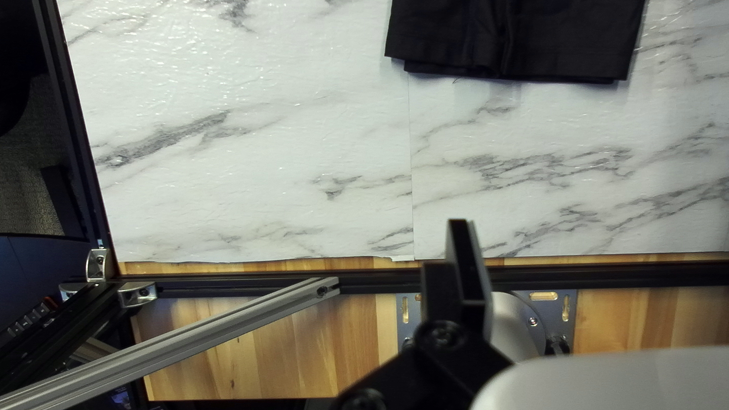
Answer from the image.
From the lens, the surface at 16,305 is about 82.0 cm away.
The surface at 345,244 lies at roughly 53.7 cm from the camera.
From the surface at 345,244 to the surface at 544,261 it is 20.2 cm.
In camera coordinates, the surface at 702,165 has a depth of 48.4 cm.
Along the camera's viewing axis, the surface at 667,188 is 49.3 cm out.
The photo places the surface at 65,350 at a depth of 46.2 cm.
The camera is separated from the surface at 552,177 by 50.0 cm.
